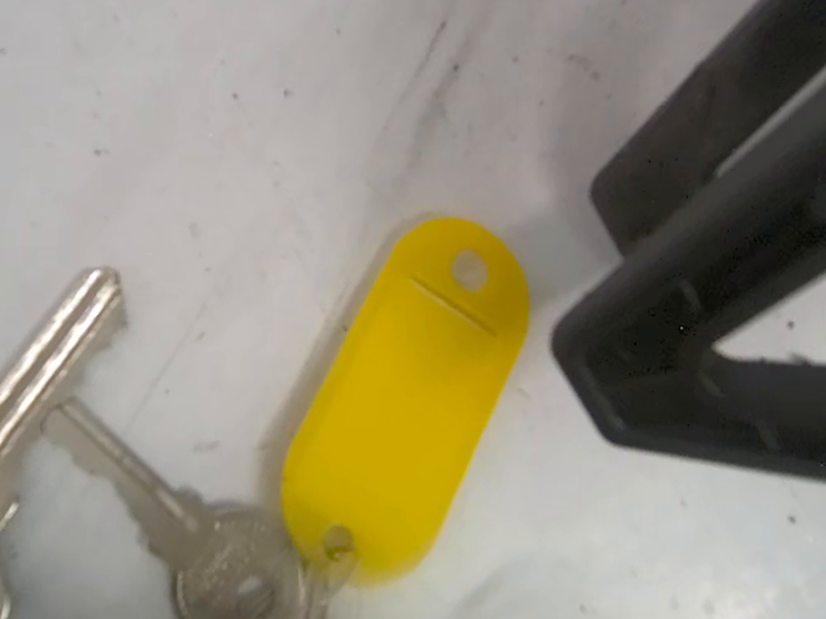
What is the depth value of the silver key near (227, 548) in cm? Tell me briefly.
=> I'd say 10.7 cm.
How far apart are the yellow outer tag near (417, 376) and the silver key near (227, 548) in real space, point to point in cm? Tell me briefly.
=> Estimated: 3.2 cm.
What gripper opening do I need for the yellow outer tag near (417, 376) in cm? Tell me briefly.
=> It measures about 2.2 cm.
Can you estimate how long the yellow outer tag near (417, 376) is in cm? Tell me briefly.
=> Maybe 4.2 cm.
